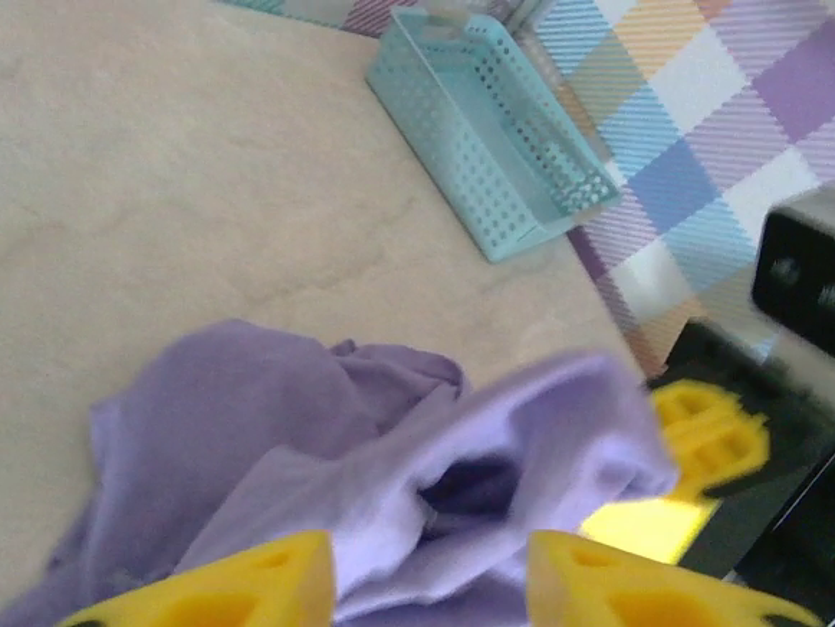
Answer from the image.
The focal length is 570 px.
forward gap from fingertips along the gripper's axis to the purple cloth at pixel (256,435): 22 centimetres
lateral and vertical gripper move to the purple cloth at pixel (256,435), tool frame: 10 centimetres left, then 13 centimetres down
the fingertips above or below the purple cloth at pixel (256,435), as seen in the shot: below
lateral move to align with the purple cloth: 10 centimetres left
